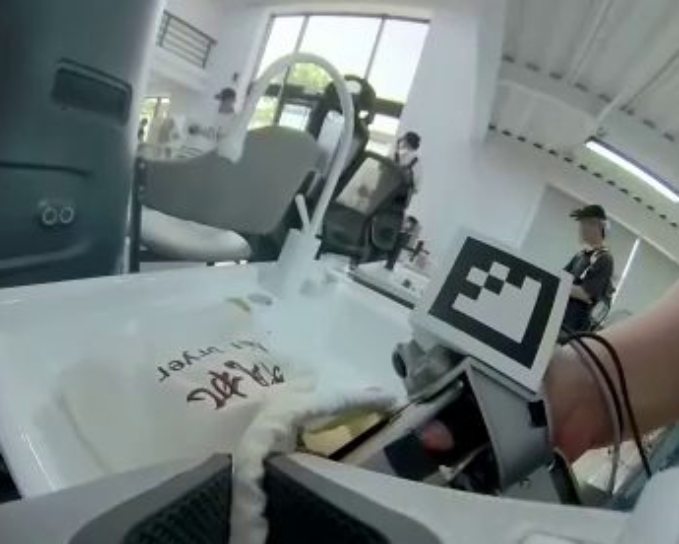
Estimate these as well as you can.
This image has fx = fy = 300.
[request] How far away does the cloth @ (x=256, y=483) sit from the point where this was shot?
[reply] Approx. 0.09 m
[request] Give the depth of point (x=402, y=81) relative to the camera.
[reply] Approx. 4.98 m
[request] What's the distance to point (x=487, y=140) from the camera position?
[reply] Approx. 4.45 m
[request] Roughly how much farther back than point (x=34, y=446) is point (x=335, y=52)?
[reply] Approx. 5.20 m
